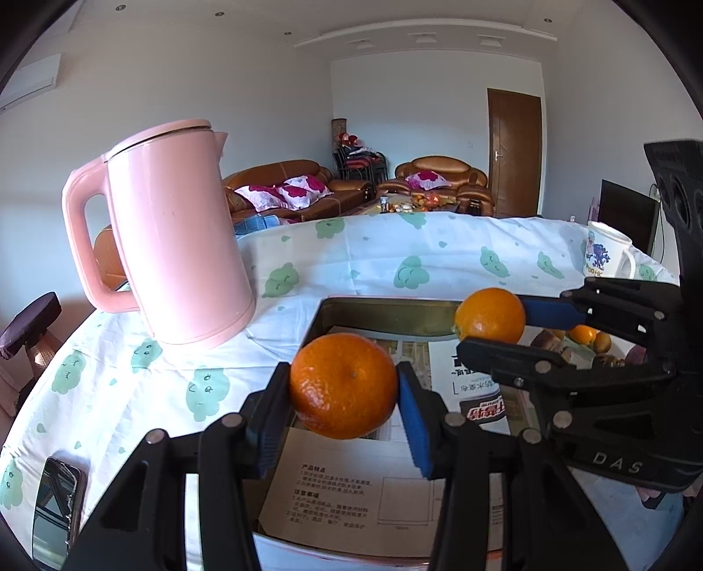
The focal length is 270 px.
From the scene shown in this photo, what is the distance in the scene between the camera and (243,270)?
0.298m

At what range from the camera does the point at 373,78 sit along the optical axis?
128.00 inches

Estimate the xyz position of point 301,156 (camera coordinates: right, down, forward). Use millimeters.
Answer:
(-606, -2055, 3414)

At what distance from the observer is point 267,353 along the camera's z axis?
0.806 ft

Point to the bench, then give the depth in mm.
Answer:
(132, 387), 200 mm

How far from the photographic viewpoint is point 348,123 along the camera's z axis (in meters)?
3.842

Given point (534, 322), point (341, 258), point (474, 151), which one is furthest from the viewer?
point (474, 151)

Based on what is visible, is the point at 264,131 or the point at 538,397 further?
the point at 264,131

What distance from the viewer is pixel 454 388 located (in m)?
0.192

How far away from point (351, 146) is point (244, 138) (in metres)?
1.815

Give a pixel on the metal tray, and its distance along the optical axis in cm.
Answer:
(387,313), 24.0 cm

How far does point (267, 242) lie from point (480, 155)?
4207 mm

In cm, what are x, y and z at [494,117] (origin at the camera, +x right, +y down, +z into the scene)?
(227.6, -276.8, 286.5)

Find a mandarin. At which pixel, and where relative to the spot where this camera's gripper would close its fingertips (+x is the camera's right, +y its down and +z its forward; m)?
[344, 385], offset (0.000, -0.003, -0.035)

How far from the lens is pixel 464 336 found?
12.5cm

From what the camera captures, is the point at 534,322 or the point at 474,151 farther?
the point at 474,151

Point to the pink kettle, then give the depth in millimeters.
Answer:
[176,233], 207 millimeters

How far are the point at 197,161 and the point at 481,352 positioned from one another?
0.264 m

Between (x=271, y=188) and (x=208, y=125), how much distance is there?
2.410m

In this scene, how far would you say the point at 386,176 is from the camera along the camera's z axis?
159.31 inches

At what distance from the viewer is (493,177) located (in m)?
3.371

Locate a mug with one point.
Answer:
(606, 255)
